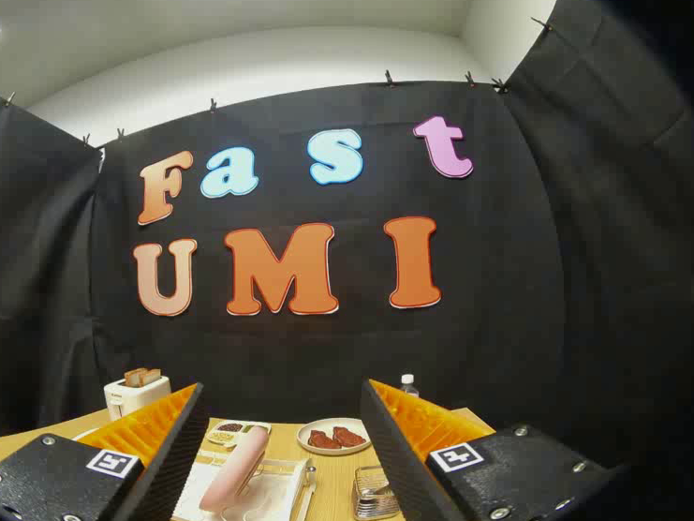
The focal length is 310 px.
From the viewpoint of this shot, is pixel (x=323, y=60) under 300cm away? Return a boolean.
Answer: True
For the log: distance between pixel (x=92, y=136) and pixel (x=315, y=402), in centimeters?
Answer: Approx. 179.6cm
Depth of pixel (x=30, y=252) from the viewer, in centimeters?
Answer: Approx. 61.9cm
